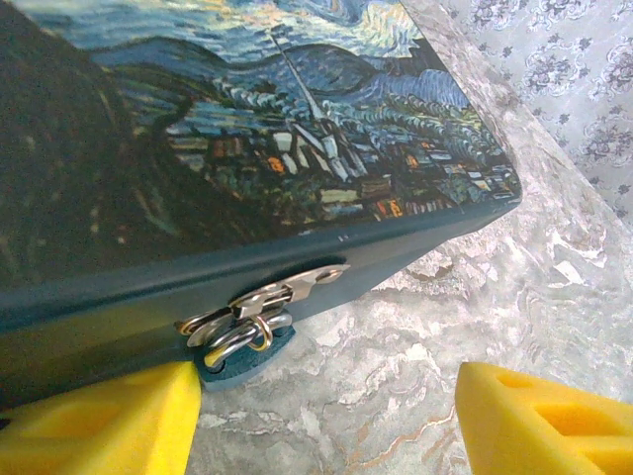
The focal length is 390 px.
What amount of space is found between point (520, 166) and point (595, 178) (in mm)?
235

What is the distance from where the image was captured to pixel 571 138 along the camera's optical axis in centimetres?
50.4

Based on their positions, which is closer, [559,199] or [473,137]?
[473,137]

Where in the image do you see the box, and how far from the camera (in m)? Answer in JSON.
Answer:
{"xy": [297, 119], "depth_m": 0.068}

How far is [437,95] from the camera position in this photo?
10.2cm

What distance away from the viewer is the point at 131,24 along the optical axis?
59 mm

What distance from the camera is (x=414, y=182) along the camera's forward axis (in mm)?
77

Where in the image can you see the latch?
[282, 292]

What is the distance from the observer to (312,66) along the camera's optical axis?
0.08 m

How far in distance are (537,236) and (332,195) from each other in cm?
28.0

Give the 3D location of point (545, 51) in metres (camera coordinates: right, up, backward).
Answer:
(0.287, 0.238, -0.492)

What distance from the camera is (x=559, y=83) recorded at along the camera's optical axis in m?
0.49

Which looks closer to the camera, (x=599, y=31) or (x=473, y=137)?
(x=473, y=137)

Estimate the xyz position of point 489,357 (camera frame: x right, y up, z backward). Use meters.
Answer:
(0.081, -0.058, -0.186)

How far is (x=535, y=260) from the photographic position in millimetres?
269

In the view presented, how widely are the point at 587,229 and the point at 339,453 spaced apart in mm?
359

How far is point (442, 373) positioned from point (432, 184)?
11.2 cm

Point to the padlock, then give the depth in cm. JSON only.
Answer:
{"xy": [240, 341], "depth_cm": 8.4}

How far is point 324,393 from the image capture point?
0.423 ft

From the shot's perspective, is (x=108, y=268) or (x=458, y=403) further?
(x=458, y=403)
